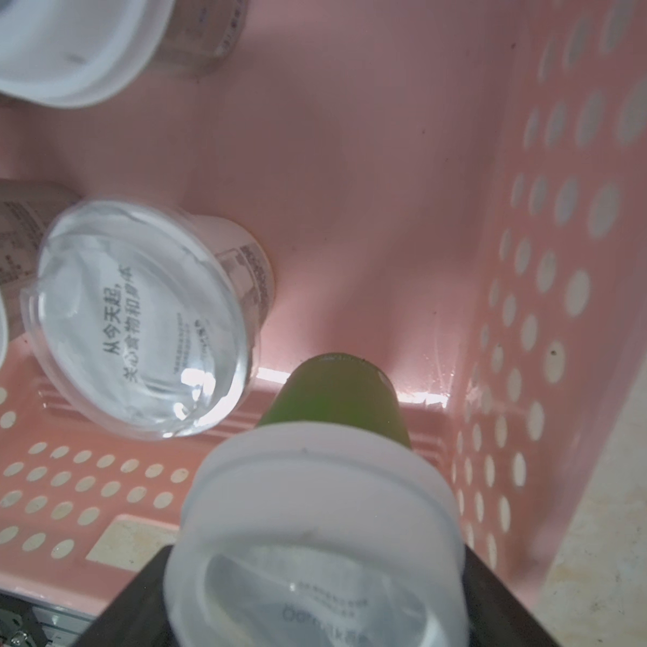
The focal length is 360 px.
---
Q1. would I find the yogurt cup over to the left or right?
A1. left

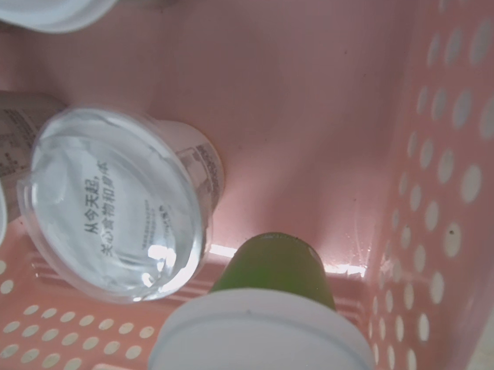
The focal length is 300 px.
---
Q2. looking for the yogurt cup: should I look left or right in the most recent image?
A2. left

